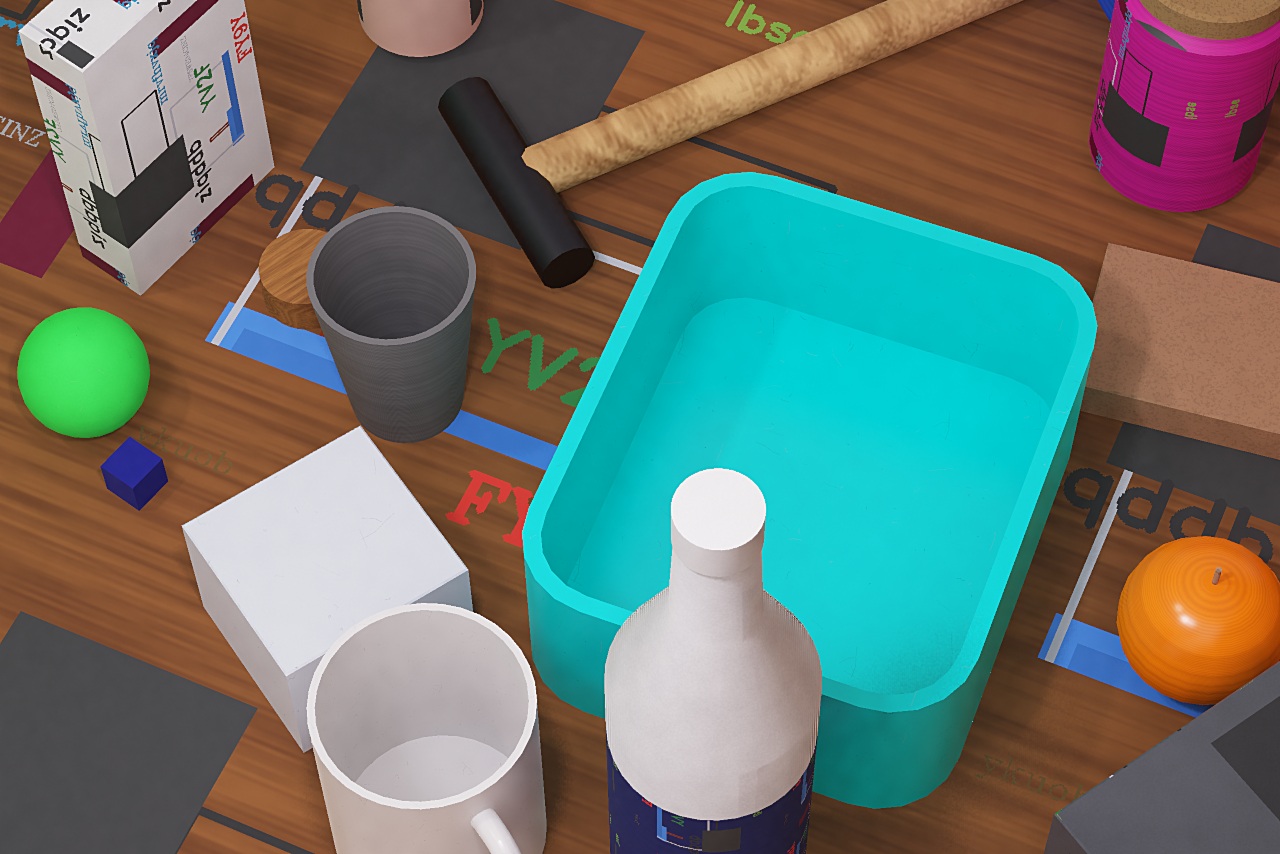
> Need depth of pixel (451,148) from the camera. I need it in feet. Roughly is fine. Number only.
5
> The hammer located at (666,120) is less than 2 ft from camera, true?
No.
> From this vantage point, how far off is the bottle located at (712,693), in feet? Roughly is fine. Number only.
3
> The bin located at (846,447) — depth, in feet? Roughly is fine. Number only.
4
